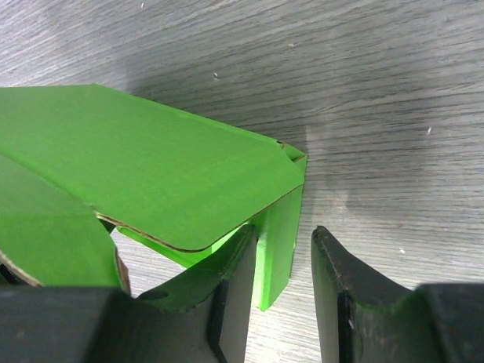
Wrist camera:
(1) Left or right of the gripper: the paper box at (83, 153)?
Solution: Left.
